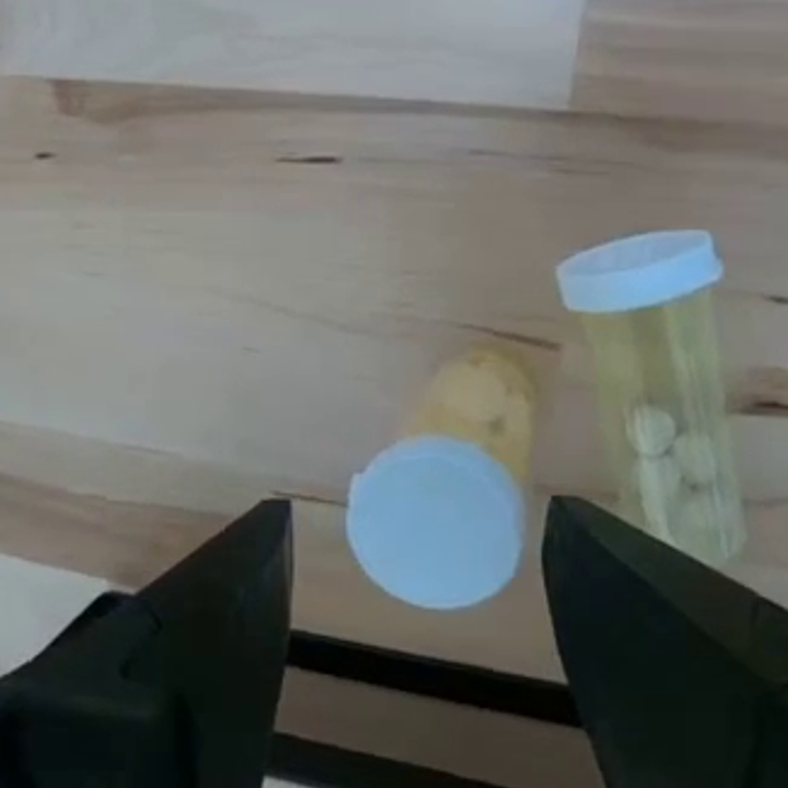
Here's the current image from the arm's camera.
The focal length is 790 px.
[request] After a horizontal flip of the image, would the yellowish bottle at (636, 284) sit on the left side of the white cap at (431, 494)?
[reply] yes
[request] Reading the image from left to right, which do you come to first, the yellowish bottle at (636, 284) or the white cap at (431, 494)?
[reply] the white cap
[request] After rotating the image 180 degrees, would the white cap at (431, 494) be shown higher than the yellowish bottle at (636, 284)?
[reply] yes
